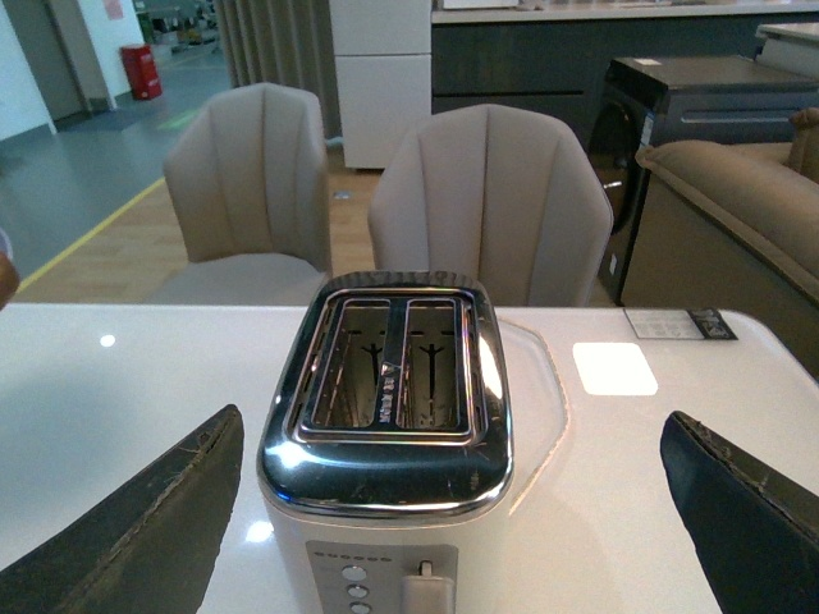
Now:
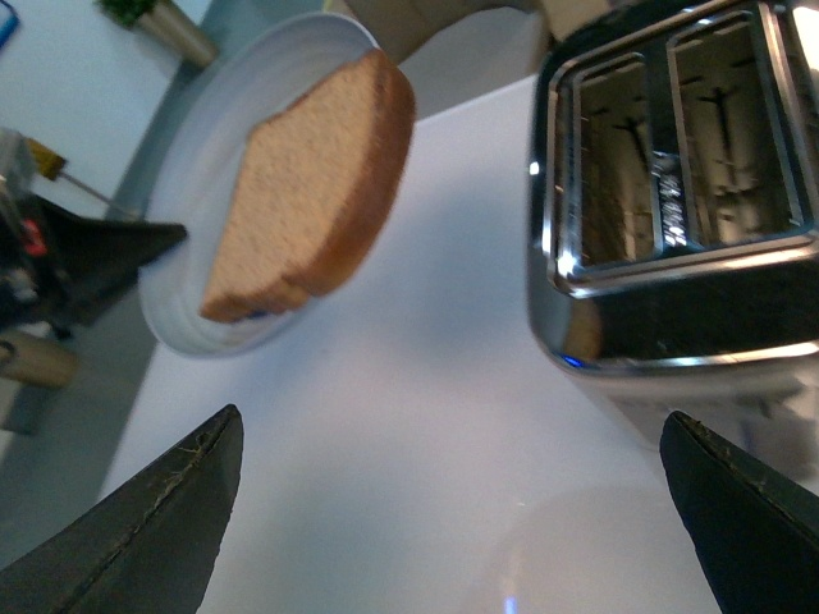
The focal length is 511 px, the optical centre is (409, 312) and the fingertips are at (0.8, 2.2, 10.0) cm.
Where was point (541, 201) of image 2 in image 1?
[296, 371]
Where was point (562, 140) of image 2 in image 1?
[324, 336]
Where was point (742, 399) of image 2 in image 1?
[408, 555]
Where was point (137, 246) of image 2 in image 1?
out of view
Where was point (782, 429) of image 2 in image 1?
[428, 591]
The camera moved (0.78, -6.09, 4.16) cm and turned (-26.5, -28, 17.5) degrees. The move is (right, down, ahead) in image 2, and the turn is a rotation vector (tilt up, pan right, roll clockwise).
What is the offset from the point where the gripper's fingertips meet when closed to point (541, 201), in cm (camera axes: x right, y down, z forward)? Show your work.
Match in image 1: (296, 371)
Lens distortion: small
With the camera's turn undone = (296, 371) rotated by (26.5, 28, -17.5) degrees = (538, 118)
Parallax in y = 118 - 201 = -83 px
Pixels from centre = 118 - 312 = -194 px
Depth = (focal length * move down - pixels from centre * move ahead) / parallax = (511 * (-6.09) - (-194) * 4.16) / (-83) = (-3111.99 - (-807.04)) / (-83) = -2304.95 / (-83) = 27.8 cm
Right of the camera = (x - centre x) * depth / focal length = (541 - 409) * 27.8 / 511 = 7.2 cm
Down from the camera = (y - centre y) * depth / focal length = (201 - 312) * 27.8 / 511 = -6.0 cm
From the fingertips = (right, down, depth) - fingertips = (7.2, -6.0, 27.8) - (0.8, 2.2, 10.0) = (6.4, -8.2, 17.8) cm
Is that point where the fingertips would close? no
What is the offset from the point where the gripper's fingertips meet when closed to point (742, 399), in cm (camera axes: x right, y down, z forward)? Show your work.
Match in image 1: (408, 555)
Lens distortion: small
With the camera's turn undone = (408, 555) rotated by (26.5, 28, -17.5) degrees = (710, 265)
Parallax in y = 265 - 399 = -134 px
Pixels from centre = 265 - 312 = -47 px
Depth = (focal length * move down - pixels from centre * move ahead) / parallax = (511 * (-6.09) - (-47) * 4.16) / (-134) = (-3111.99 - (-195.52)) / (-134) = -2916.47 / (-134) = 21.8 cm
Right of the camera ~ 14.4 cm
Down from the camera ~ 3.7 cm
From the fingertips = (right, down, depth) - fingertips = (14.4, 3.7, 21.8) - (0.8, 2.2, 10.0) = (13.6, 1.5, 11.8) cm
Is that point where the fingertips would close? no
